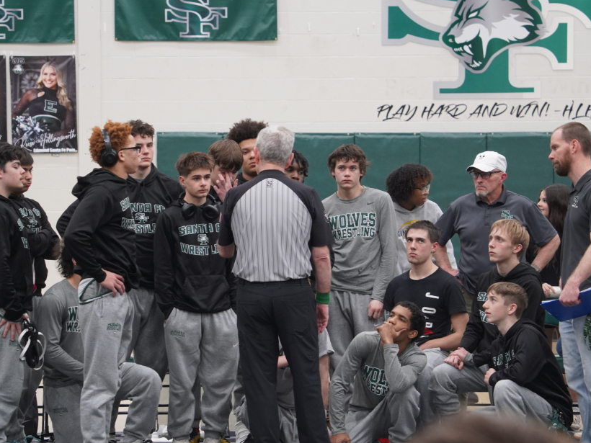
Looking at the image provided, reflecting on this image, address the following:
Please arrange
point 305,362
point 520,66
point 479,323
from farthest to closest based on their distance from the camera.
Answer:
point 520,66 → point 479,323 → point 305,362

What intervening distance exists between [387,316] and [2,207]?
289 cm

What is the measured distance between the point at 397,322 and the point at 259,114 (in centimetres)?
838

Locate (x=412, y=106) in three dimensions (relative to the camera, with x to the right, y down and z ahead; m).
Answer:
(1.33, -1.30, 15.93)

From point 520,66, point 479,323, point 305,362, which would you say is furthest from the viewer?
point 520,66

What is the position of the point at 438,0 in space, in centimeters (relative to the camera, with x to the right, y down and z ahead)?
(160, -248, 1575)

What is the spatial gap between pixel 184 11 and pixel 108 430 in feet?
29.1

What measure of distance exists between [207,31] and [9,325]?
869 centimetres

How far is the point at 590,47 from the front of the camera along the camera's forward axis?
15.8m

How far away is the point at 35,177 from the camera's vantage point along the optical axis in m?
16.0

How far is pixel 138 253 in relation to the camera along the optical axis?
8420 mm

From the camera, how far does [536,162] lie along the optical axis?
15694 millimetres

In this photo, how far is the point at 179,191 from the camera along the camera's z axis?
8976mm

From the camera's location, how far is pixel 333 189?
51.8 feet

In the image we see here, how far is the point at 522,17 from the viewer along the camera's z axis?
1568 cm

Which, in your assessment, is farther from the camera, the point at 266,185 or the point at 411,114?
the point at 411,114

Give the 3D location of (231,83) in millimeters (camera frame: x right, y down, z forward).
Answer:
(-724, -1570, 15920)

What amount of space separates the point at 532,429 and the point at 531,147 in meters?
14.7

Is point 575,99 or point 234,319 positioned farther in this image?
point 575,99

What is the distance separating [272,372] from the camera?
7223 millimetres

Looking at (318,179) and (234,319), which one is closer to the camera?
(234,319)

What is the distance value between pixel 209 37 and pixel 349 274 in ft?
24.6

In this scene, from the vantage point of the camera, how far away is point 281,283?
7.05 m
